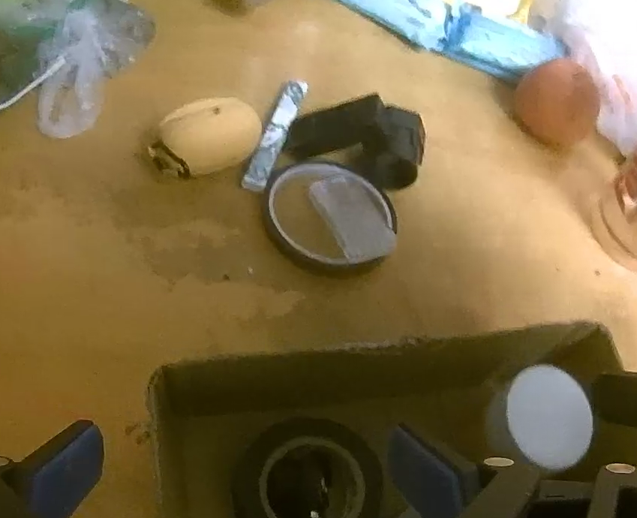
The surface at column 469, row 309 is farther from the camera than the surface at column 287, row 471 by 10.1 centimeters.
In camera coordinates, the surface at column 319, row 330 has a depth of 32.3 centimeters.
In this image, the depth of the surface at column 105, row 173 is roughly 35.7 centimeters.
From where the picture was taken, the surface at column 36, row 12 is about 40.6 centimeters away.
